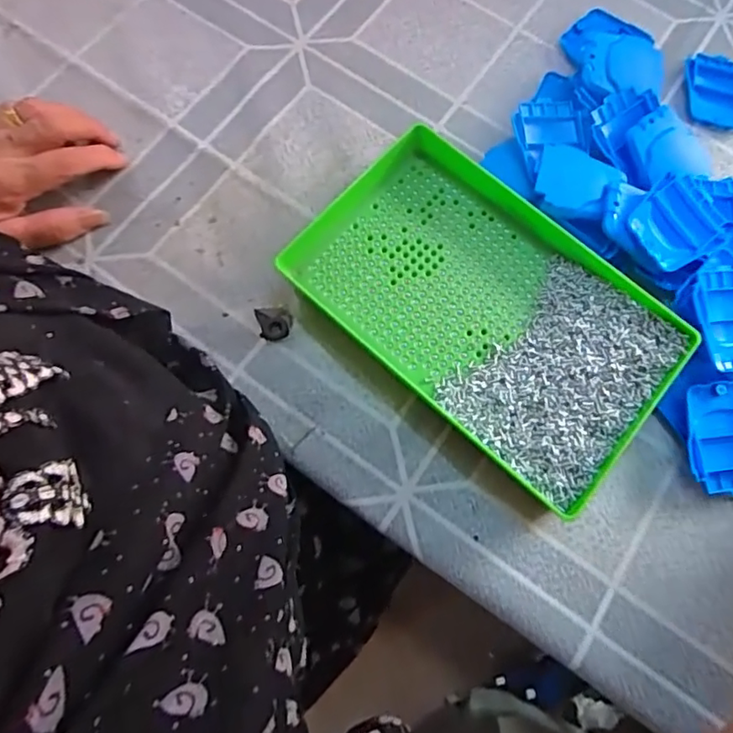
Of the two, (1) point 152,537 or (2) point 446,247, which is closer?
(1) point 152,537

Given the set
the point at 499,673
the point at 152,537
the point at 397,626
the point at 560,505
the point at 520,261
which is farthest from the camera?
the point at 397,626

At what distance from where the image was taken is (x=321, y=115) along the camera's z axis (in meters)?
0.418

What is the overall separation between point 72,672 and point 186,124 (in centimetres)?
36.8

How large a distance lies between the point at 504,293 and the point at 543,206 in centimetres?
6.6

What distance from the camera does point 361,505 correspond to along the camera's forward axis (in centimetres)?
36.8

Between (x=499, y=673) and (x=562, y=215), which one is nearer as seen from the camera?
(x=562, y=215)

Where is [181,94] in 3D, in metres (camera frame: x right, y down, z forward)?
(-0.142, -0.215, 0.432)

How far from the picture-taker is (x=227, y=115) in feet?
1.395

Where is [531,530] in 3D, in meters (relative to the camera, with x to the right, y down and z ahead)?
(0.105, 0.100, 0.354)

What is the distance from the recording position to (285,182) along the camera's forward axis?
1.347ft

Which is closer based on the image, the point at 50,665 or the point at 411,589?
the point at 50,665

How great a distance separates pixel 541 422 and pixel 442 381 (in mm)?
67

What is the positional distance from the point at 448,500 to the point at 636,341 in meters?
0.157

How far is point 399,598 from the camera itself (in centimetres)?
104.3

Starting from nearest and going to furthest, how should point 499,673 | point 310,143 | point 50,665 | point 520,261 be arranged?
point 50,665, point 520,261, point 310,143, point 499,673

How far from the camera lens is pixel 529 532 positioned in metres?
0.353

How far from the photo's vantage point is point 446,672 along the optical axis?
3.162 ft

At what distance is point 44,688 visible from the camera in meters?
0.173

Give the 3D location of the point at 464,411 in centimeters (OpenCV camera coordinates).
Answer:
(6.4, 2.6, 35.4)

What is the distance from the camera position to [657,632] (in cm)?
33.4

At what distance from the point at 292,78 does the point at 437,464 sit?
0.316 metres

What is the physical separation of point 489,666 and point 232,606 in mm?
849
